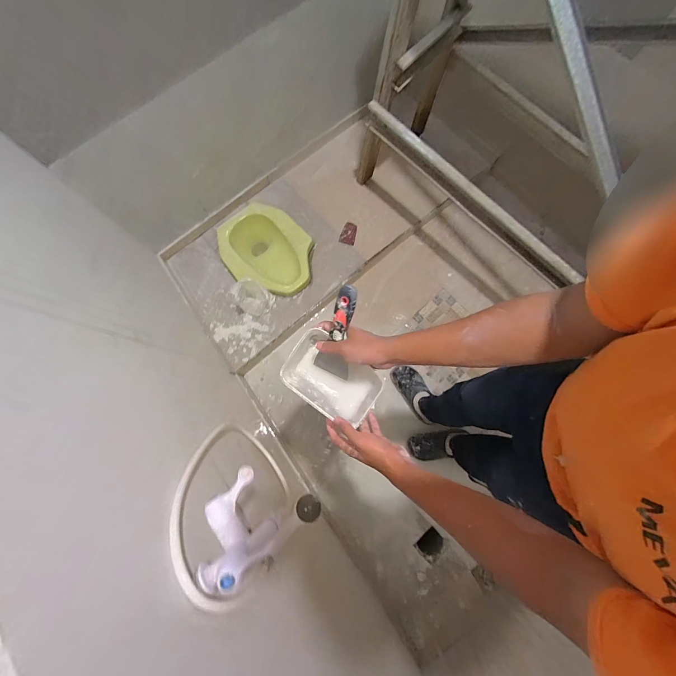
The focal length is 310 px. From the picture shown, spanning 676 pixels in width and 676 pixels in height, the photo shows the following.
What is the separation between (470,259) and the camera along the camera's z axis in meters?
1.456

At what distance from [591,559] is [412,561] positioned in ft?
3.529

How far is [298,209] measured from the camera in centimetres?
142.4

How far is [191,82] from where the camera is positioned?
1.043 m

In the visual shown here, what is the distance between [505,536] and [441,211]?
1.370 m

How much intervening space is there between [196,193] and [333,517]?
4.736 ft

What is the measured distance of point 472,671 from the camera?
90.8cm

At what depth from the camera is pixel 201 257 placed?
1.406 metres

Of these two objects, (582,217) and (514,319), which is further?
(582,217)

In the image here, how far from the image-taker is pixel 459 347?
1.487 feet

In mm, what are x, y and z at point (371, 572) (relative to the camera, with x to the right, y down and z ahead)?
(126, 885, 1182)

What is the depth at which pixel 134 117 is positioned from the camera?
1.032 meters

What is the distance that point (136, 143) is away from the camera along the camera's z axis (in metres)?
1.087

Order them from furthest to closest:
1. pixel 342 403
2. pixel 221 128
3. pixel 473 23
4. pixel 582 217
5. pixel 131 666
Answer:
1. pixel 582 217
2. pixel 221 128
3. pixel 473 23
4. pixel 342 403
5. pixel 131 666

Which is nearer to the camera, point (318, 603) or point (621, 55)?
point (318, 603)

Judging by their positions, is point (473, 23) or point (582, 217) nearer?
point (473, 23)

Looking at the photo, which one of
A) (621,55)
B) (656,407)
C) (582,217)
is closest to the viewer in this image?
(656,407)

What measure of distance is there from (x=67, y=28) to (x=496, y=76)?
4.118ft

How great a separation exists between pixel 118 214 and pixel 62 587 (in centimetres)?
117.7

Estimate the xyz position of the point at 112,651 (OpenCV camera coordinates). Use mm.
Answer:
(-271, 377, 376)

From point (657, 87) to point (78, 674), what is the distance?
1.878 metres

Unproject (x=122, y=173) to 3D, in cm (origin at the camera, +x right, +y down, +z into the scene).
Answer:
(-76.6, -58.3, 111.1)

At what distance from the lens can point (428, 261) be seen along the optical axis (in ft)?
4.764
